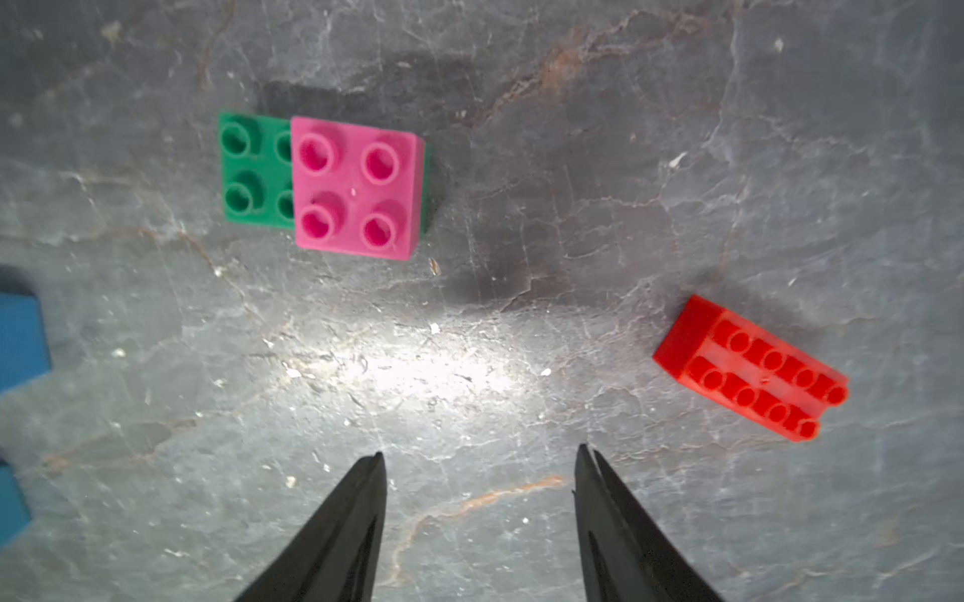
Would the green brick at pixel (256,139) have to move rightward in the picture to reach its centre? -> yes
Is the green brick at pixel (256,139) inside a full-height crop that spans from the image's right edge to the gripper? -> no
